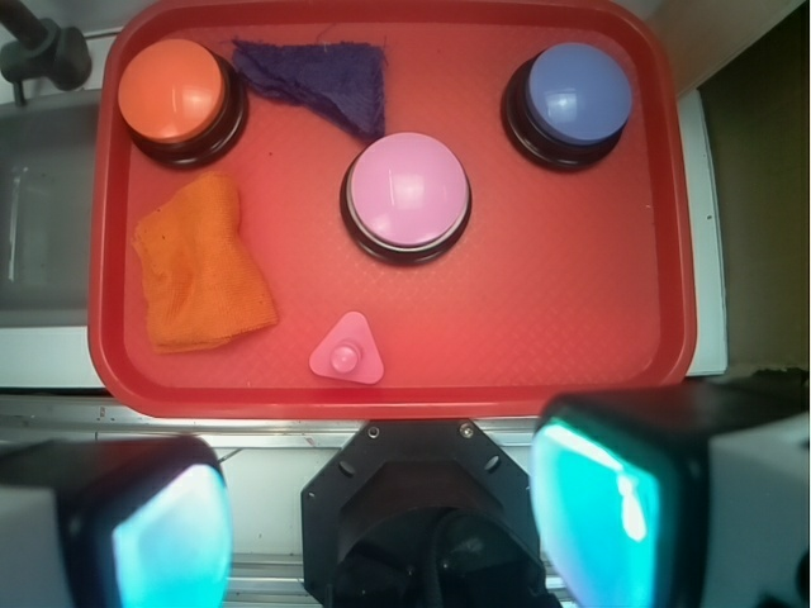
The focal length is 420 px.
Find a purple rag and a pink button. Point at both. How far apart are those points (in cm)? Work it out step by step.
Purple rag: pixel (323, 76), depth ~ 27.5 cm
Pink button: pixel (407, 190), depth ~ 25.4 cm
Difference in the image plane ~ 10.1 cm
Depth difference = 27.5 - 25.4 = 2.1 cm
Distance = sqrt(difference in the image plane**2 + depth difference**2) = sqrt(10.1**2 + 2.1**2) = 10.3 cm
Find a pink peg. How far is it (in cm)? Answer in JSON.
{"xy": [346, 351], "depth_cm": 26.8}
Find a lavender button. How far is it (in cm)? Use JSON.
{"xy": [577, 93], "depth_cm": 26.0}
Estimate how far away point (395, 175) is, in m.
0.255
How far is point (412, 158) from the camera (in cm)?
25.6
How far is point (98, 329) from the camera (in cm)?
26.2
